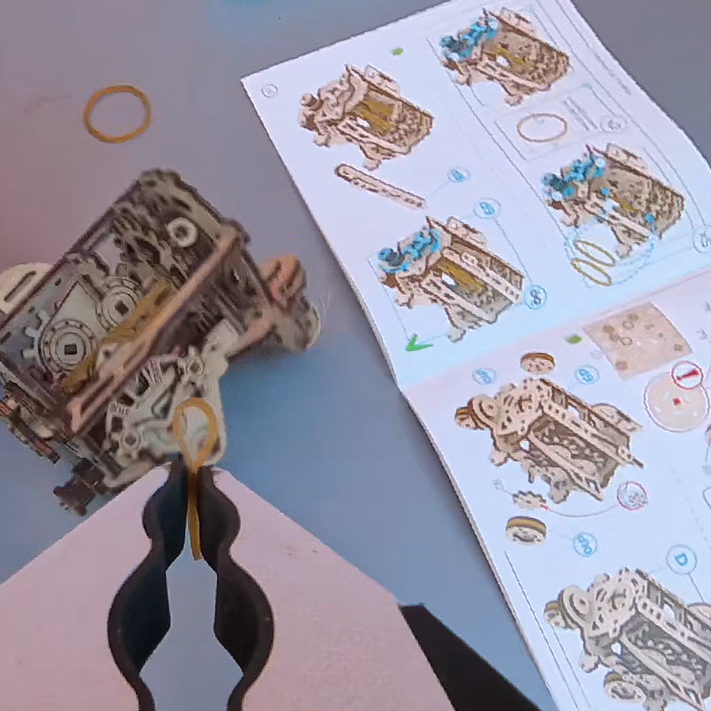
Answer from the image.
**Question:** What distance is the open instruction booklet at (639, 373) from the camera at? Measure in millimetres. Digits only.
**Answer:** 289

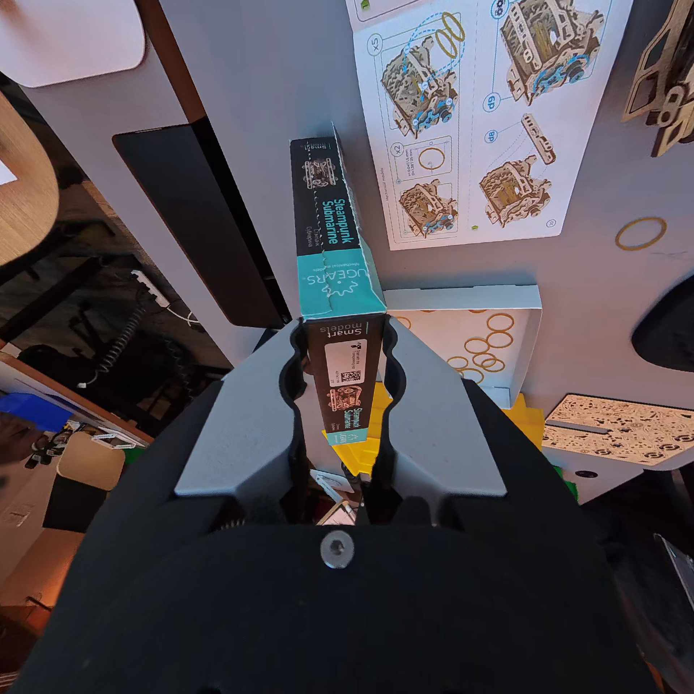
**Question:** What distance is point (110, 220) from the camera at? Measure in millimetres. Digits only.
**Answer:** 1382

